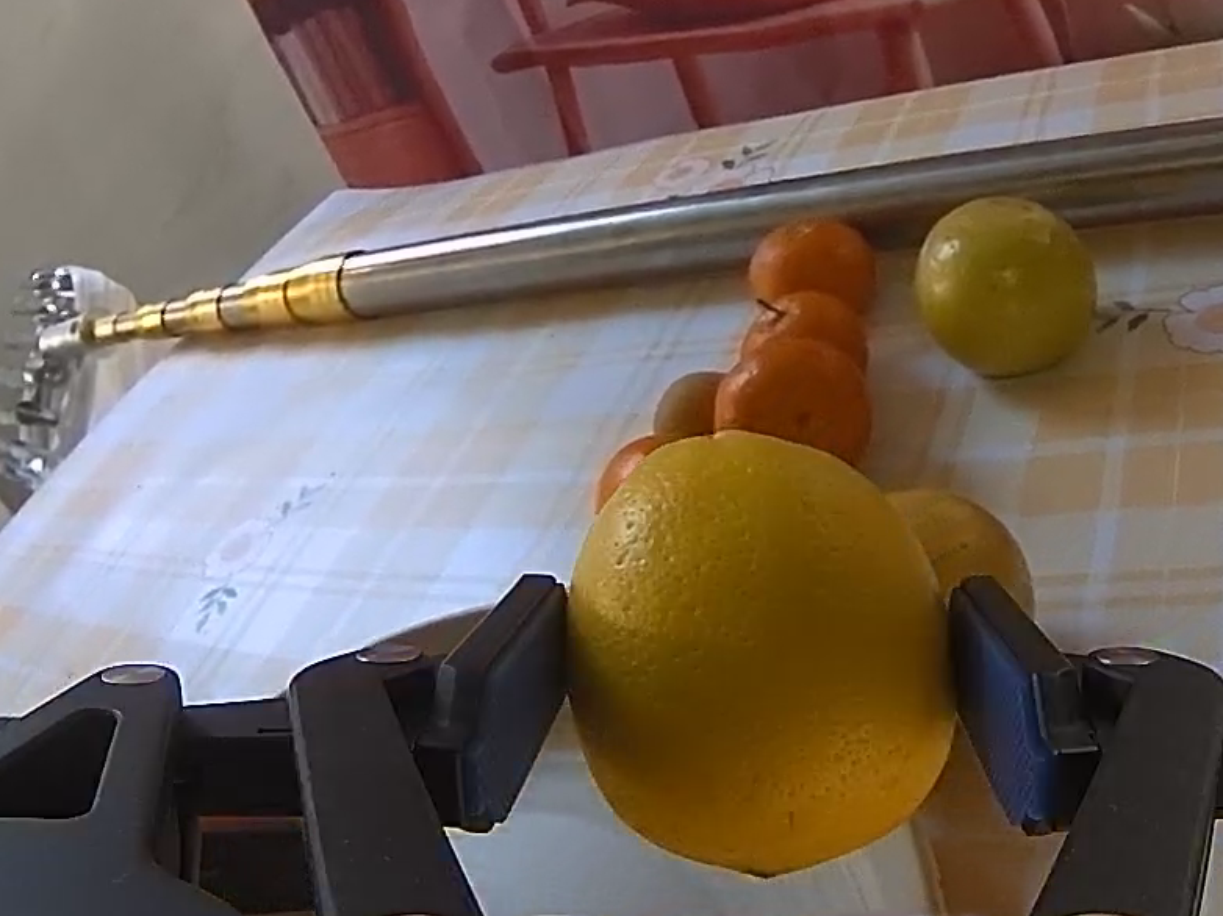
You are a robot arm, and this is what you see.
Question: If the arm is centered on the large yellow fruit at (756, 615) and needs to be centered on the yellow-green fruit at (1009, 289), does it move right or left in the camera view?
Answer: right

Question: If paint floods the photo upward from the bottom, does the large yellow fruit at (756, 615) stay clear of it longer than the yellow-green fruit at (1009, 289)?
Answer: no

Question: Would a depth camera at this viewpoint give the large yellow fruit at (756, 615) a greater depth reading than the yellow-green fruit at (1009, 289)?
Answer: no

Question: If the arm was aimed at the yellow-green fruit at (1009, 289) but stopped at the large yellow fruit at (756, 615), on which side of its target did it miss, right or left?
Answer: left

